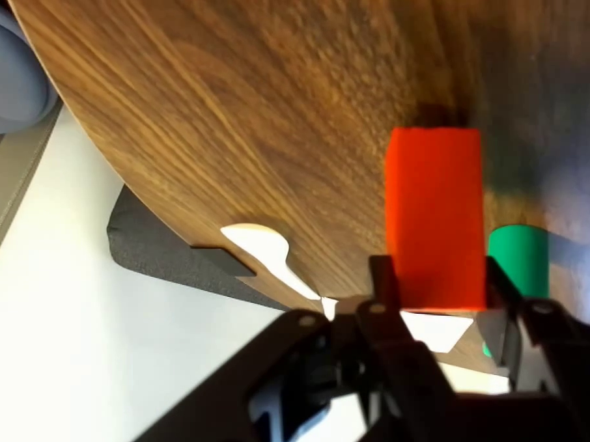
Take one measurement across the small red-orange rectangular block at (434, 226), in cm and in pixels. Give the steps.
True size ~ 6.1 cm
Endpoints: (431, 128), (438, 311)
Size in the image = sqrt((438 - 431)**2 + (311 - 128)**2) = 183 px
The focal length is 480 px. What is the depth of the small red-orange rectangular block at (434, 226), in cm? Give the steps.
Distance = focal length * true size / size in the image = 480 * 6.1 / 183 = 16.0 cm
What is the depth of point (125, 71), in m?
0.179
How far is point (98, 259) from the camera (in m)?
1.466
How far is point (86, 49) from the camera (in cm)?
17.1
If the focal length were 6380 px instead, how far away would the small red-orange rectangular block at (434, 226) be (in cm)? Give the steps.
Distance = focal length * true size / size in the image = 6380 * 6.1 / 183 = 212.7 cm
